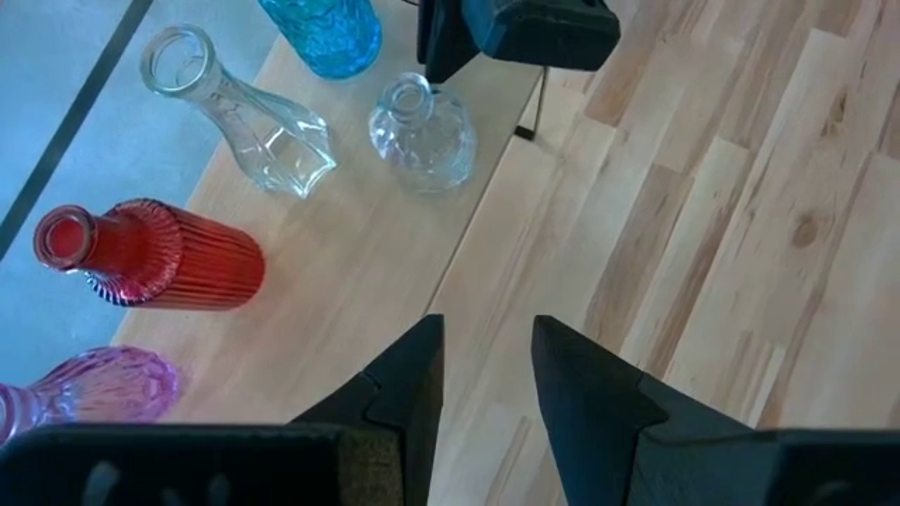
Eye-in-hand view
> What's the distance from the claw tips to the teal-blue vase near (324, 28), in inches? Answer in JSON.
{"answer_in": 10.1}
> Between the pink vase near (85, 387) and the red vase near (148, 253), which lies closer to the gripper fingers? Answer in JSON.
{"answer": "red vase"}
